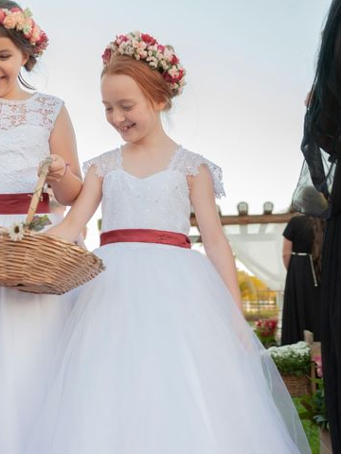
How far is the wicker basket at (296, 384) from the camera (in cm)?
685.5
